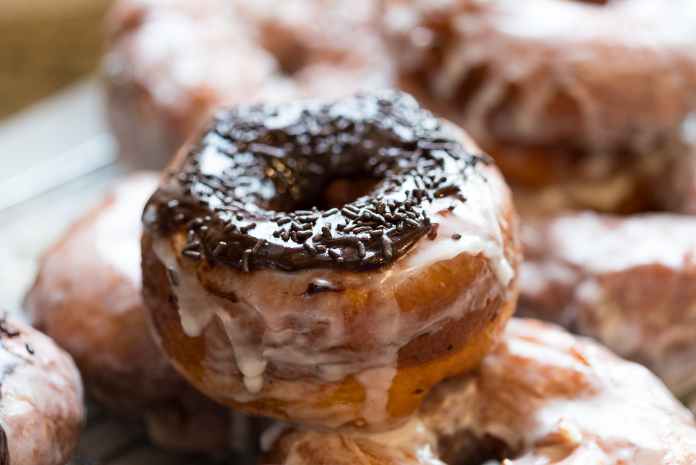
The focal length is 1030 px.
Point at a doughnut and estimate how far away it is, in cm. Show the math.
Pixel: (326, 261)
Edge pixels: (145, 280), (518, 238)
Span in the image = √((518 − 145)² + (280 − 238)²) = 375 px
True span ≈ 8.6 cm
Depth = focal length × true span / span in the image = 1030 × 8.6 / 375 = 23.6 cm
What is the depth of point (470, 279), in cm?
23.2
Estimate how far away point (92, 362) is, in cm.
27.9
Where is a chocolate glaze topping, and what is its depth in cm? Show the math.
Pixel: (290, 176)
Edge pixels: (145, 212), (485, 157)
Span in the image = √((485 − 145)² + (212 − 157)²) = 344 px
True span ≈ 8.4 cm
Depth = focal length × true span / span in the image = 1030 × 8.4 / 344 = 25.2 cm
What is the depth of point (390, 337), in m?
0.229
